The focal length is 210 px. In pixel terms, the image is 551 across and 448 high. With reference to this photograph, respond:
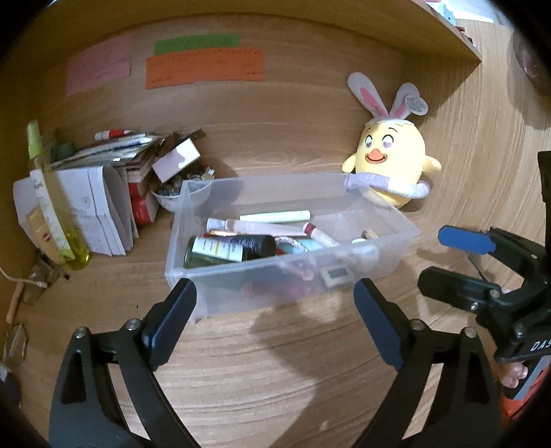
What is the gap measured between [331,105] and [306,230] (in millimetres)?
276

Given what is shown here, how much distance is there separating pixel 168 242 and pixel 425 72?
582mm

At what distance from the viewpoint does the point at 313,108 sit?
0.364m

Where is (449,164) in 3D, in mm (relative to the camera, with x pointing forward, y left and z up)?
(293, -336, 113)

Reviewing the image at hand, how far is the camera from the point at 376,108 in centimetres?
35.0

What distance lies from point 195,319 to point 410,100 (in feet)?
1.678

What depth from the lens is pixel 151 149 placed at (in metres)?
0.269

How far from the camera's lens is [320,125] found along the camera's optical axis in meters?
0.389

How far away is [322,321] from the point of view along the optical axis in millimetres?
195

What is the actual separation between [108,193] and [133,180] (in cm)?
5.6

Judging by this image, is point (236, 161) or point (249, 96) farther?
point (236, 161)

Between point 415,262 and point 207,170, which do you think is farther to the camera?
point 207,170

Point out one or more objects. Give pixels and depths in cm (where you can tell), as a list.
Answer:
- yellow-green spray bottle [52,203]
- pink tube [262,226]: 28.8 cm
- dark green bottle [227,249]: 17.5 cm
- pale green tube [276,216]: 31.2 cm
- small bowl [168,200]: 28.3 cm
- yellow bunny-eared chick plush [389,169]: 32.1 cm

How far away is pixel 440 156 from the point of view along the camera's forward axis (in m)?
0.311

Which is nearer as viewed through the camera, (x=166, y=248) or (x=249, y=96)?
(x=166, y=248)

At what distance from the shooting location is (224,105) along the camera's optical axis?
0.320m

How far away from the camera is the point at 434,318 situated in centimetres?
18.4

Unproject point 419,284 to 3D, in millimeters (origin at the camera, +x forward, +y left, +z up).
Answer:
(99, -84, -36)
